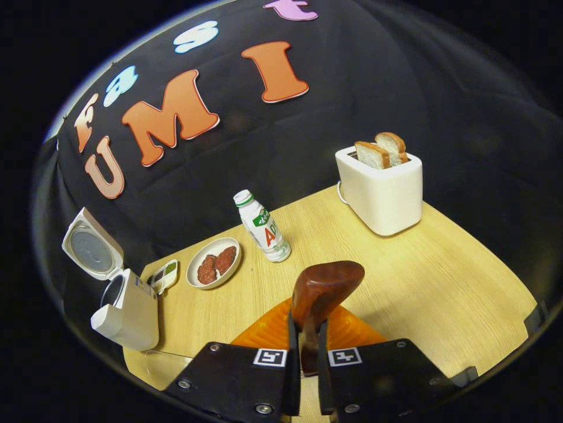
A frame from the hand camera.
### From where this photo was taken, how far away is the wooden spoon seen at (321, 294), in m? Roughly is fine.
0.08 m

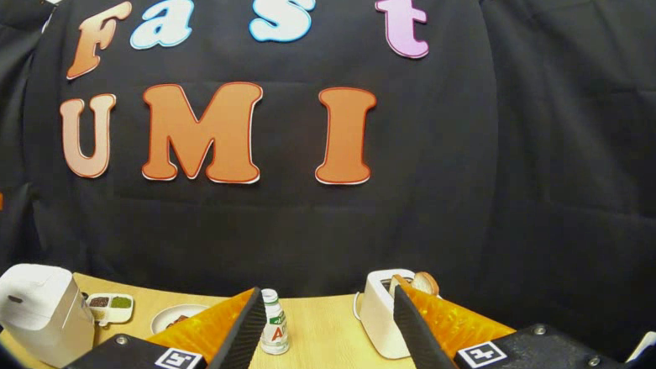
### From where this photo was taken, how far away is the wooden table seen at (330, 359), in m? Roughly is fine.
0.46 m

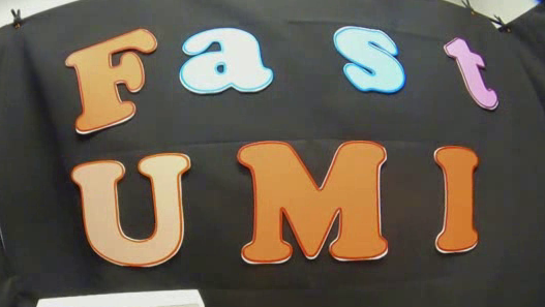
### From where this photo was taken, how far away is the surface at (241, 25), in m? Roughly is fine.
0.90 m

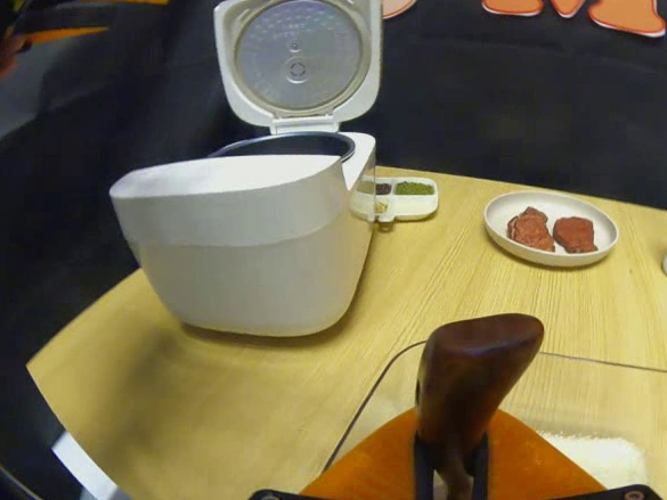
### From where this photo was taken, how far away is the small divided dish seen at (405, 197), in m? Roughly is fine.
0.63 m

